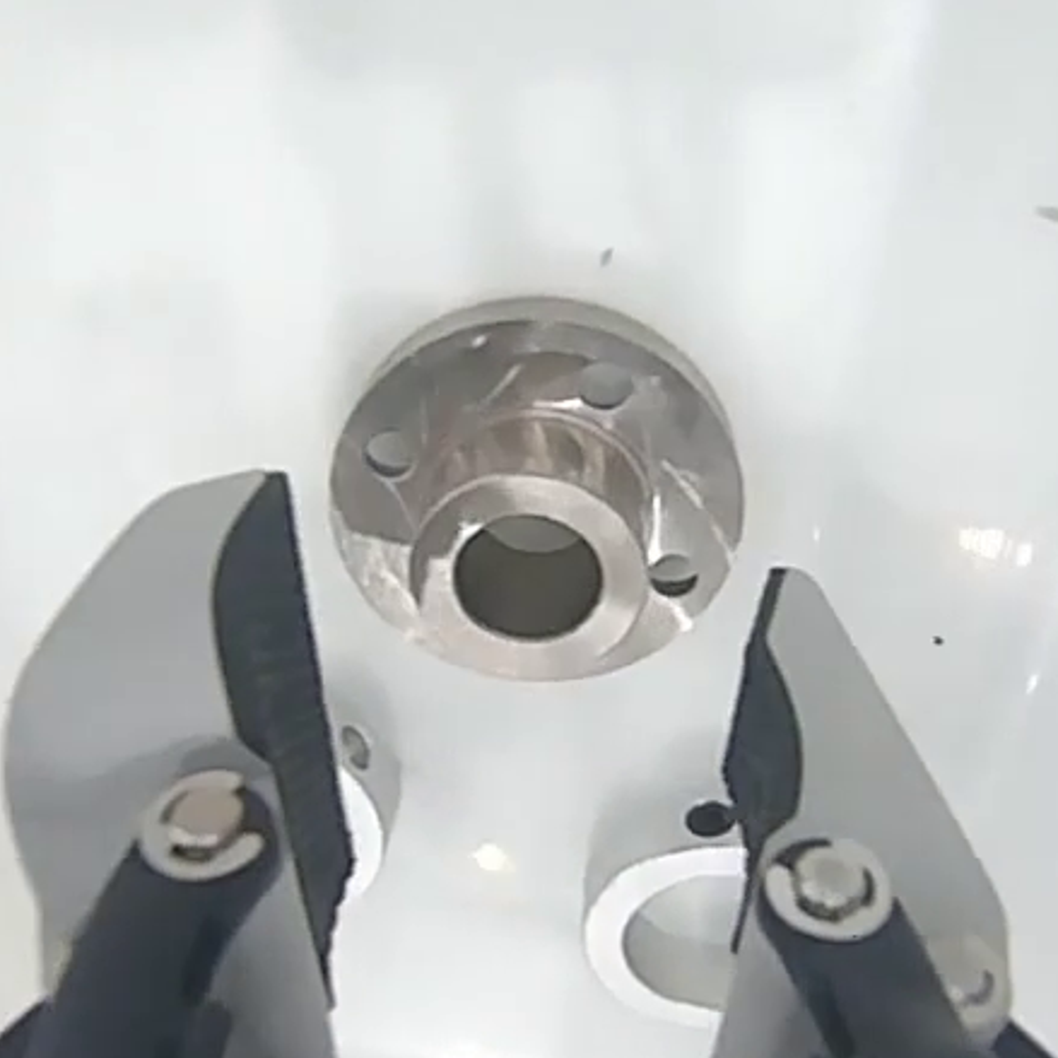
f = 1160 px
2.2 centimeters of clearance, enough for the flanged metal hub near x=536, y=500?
no
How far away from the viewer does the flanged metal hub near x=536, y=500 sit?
5.4 inches
